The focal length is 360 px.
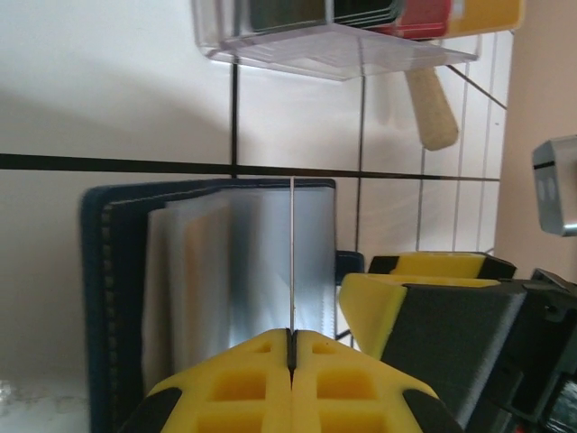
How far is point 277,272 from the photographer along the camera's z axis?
15.8 centimetres

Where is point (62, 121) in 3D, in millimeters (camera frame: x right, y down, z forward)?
(-63, -27, 99)

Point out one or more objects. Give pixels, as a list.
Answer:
- thin card [293,262]

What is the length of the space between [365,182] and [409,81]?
66 mm

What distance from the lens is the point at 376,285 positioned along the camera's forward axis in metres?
0.14

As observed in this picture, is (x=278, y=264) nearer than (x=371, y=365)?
No

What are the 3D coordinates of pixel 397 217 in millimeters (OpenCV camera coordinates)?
(82, -1, 266)

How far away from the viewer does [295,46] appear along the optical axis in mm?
127

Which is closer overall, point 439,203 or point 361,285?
point 361,285

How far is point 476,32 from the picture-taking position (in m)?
0.16

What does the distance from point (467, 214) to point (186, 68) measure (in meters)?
0.37

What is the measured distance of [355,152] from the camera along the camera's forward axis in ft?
0.70

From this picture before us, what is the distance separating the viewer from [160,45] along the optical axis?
0.12m

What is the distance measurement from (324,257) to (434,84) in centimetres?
12.2

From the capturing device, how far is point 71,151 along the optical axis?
10.2 centimetres

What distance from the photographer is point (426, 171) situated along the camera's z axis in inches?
11.88

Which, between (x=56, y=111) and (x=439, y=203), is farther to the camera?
(x=439, y=203)

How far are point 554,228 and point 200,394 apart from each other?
15.9 cm
